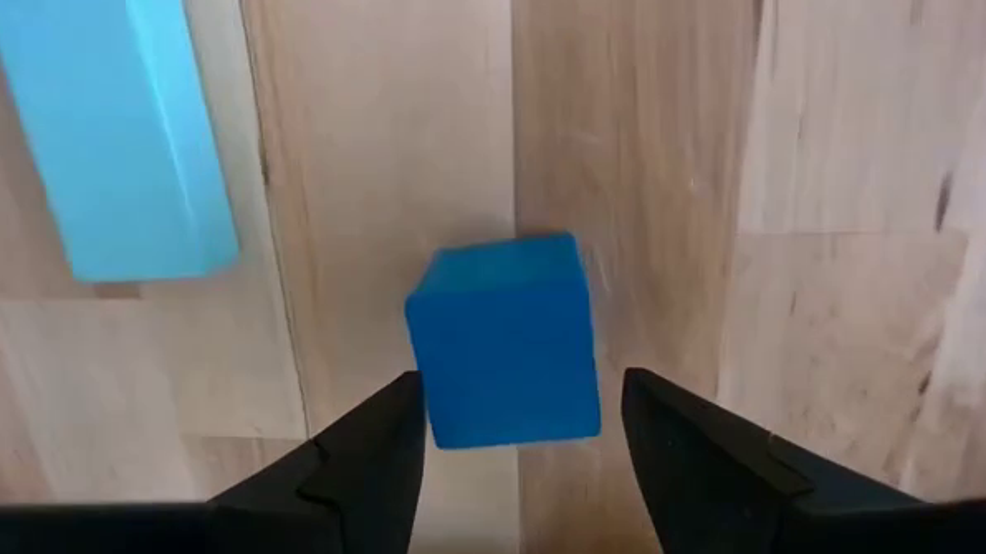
The small blue cube: how do the jaws need to move on all three axes to get there? Give it in cm. Leave out the unit. Positive means right and down and forward. -> [-0.8, -2.2, -1.2]
how much further forward from the gripper tips to the light teal bar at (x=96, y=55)
Give it in cm. Leave out the unit. -> 0.8
Does the hand's line of travel pass the light teal bar at a distance of 4.1 cm or less? (yes/no) -> No.
